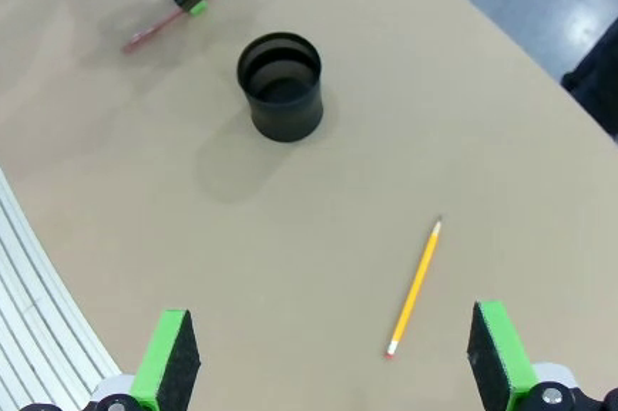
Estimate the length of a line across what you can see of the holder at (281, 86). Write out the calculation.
Actual size ~ 11.9 cm
Edge pixels: (277, 31), (283, 141)
Size in pixels = sqrt((283 - 277)**2 + (141 - 31)**2) = 110 px
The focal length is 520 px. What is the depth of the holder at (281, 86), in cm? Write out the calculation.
Depth = focal length * actual size / size in pixels = 520 * 11.9 / 110 = 56.3 cm
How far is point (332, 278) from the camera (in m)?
0.53
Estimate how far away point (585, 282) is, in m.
0.52
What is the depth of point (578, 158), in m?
0.56
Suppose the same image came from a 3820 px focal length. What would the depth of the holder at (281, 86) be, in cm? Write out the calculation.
Depth = focal length * actual size / size in pixels = 3820 * 11.9 / 110 = 413.3 cm
